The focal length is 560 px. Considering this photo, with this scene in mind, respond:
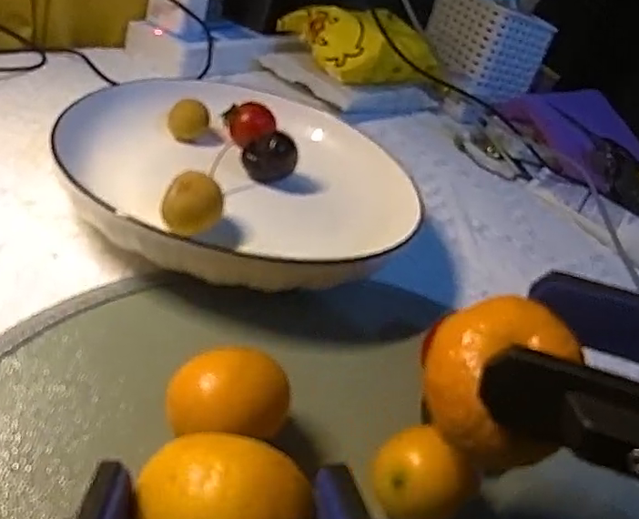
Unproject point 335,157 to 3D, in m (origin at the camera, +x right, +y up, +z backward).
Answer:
(0.010, 0.058, -0.318)

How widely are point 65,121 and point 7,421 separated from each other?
0.495ft

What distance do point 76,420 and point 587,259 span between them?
35.2 cm

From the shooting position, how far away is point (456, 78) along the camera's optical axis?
497 millimetres

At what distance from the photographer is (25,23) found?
0.36 meters

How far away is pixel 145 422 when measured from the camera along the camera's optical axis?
0.16 m

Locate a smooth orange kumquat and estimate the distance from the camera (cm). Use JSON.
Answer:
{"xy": [223, 513], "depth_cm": 10.0}

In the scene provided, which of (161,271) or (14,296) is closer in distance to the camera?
(14,296)

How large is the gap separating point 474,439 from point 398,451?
3.1 cm

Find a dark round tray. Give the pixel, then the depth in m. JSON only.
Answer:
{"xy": [60, 391], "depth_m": 0.158}

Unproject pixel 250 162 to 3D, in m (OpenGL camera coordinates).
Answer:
(-0.033, 0.049, -0.275)

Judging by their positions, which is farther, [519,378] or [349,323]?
[349,323]

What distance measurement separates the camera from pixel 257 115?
0.30 m

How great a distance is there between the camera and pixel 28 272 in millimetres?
194

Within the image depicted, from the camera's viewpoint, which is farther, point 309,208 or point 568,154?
point 568,154

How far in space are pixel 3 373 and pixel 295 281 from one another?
107 millimetres

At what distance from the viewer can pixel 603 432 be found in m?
0.09

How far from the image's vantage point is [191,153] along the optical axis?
29.2 cm

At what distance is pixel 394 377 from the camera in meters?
0.21
